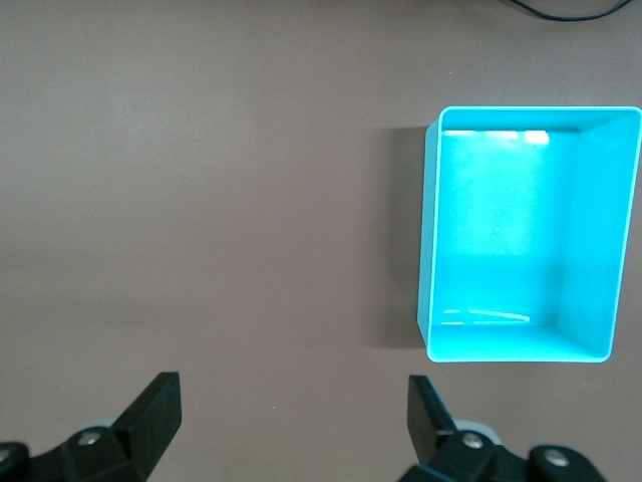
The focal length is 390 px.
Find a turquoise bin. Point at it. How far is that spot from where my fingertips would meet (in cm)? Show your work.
Where the fingertips would meet: pixel (297, 384), depth ≈ 16.4 cm
Turquoise bin: pixel (529, 186), depth ≈ 56.4 cm
Ahead = object depth − fingertip depth = 56.4 − 16.4 = 40.0 cm
Right of the fingertips ≈ 31.2 cm
Down from the fingertips ≈ -14.2 cm
Total distance = √(ahead² + right² + down²) = √(40.0² + 31.2² + (-14.2)²) = 52.7 cm
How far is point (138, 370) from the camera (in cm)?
62.0
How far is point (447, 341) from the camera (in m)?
0.549
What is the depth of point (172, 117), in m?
0.554
